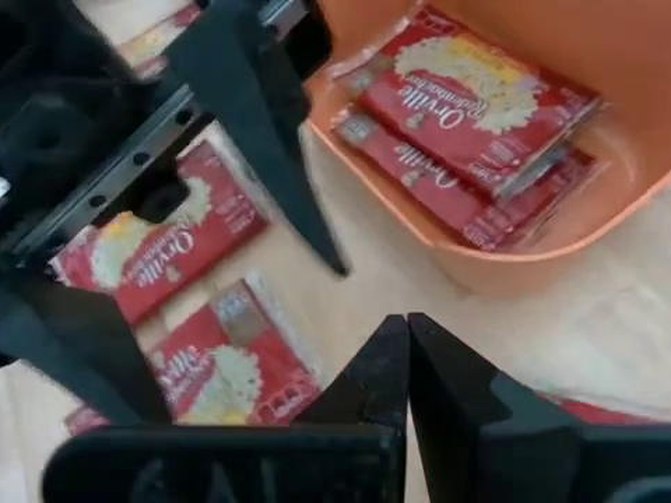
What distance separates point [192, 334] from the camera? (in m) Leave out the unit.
0.321
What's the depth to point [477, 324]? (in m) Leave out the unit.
0.275
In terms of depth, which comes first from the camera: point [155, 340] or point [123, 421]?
point [123, 421]
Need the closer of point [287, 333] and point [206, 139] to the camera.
point [287, 333]
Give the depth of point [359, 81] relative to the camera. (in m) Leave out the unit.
0.347
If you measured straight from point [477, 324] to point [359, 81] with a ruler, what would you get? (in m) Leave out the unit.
0.201
